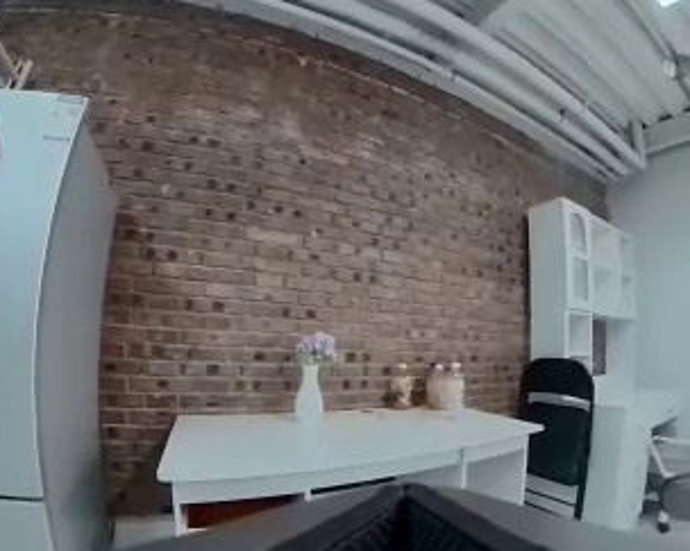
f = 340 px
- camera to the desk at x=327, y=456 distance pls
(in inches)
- 32 in.
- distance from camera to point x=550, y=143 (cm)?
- 222 cm.
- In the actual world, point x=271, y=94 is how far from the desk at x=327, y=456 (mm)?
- 1488 mm.
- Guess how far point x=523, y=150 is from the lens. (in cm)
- 213 cm.
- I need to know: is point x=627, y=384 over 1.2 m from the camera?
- Yes.
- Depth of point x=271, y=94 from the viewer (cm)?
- 150 cm.
